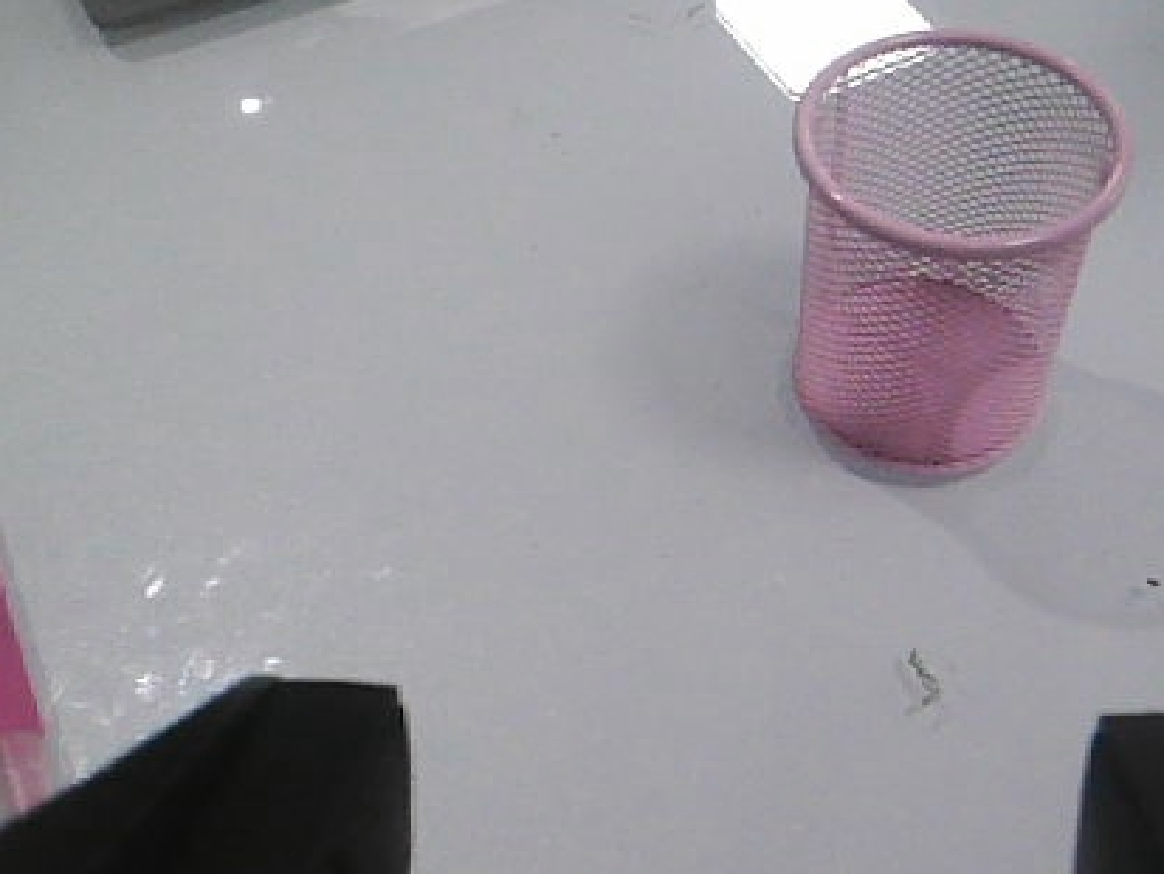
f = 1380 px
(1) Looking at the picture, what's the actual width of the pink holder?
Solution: About 2.9 inches.
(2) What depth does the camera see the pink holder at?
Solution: About 16.2 inches.
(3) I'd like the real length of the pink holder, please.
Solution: About 5.0 inches.
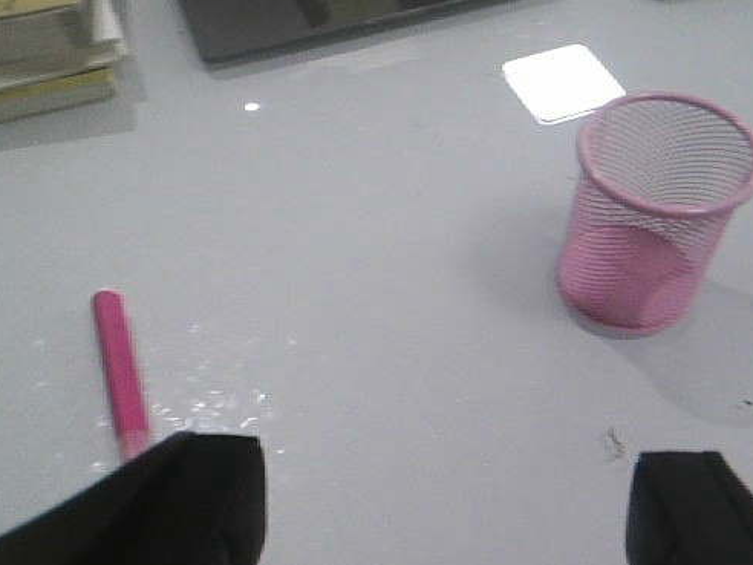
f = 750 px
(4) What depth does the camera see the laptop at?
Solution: About 22.4 inches.
